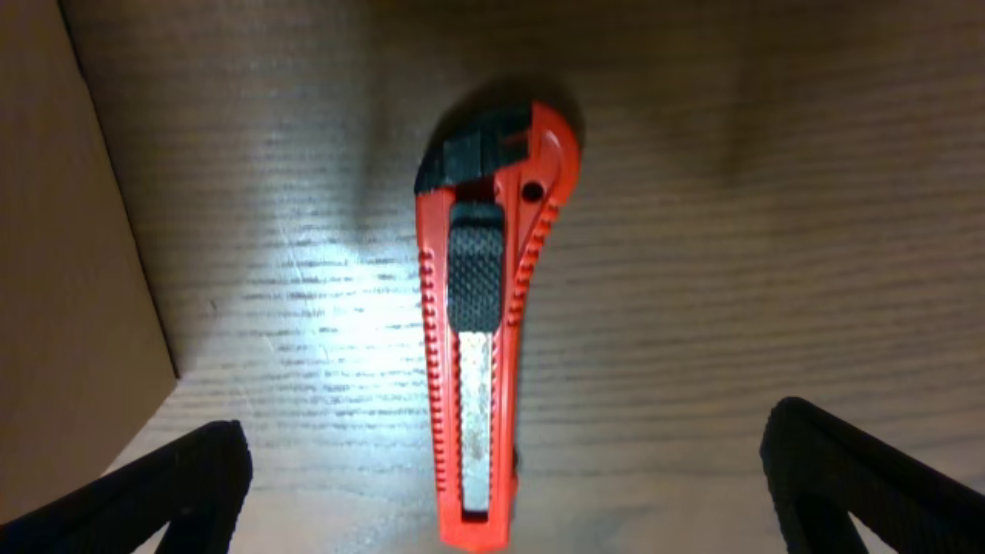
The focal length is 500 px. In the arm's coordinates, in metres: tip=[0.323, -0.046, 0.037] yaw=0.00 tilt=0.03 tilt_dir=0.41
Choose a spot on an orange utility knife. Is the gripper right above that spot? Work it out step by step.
Orange utility knife: at (497, 174)
Spot straight below the gripper: (483, 342)
Offset right in the picture ≈ 0.003 m
Offset up in the picture ≈ 0.045 m
Picture right, in the arm's axes = (cos(yaw), sin(yaw)) = (cos(0.00), sin(0.00)) = (1.000, 0.000)
Picture up, in the arm's axes = (-sin(yaw), cos(yaw)) = (0.000, 1.000)
Move = offset right × picture right + offset up × picture up = 0.003 × (1.000, 0.000) + 0.045 × (0.000, 1.000) = (0.003, 0.045) m
Target = tip + move = (0.323, -0.046) + (0.003, 0.045) = (0.326, -0.001) m
Length of the move = √(0.003² + 0.045²) = 0.045 m
Lined up (within 0.02 m)? 0.045 ≥ 0.02, so no
